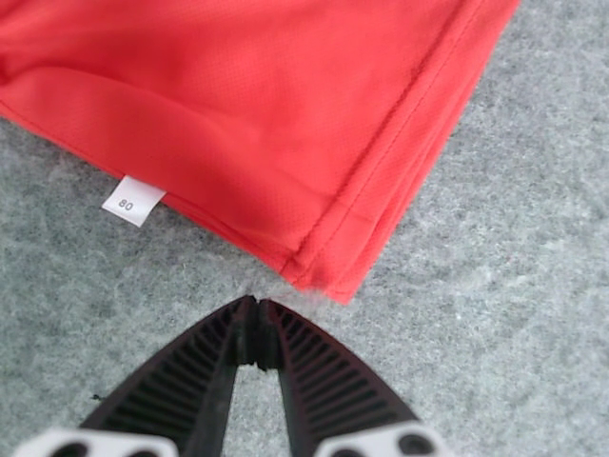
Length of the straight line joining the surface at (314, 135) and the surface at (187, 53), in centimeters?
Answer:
About 6 centimeters.
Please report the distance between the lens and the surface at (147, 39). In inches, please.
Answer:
About 7 inches.
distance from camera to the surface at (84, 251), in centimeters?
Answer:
About 17 centimeters.
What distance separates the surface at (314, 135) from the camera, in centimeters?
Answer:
About 17 centimeters.
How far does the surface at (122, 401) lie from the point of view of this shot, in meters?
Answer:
About 0.08 meters.
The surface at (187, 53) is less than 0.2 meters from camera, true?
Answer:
Yes.
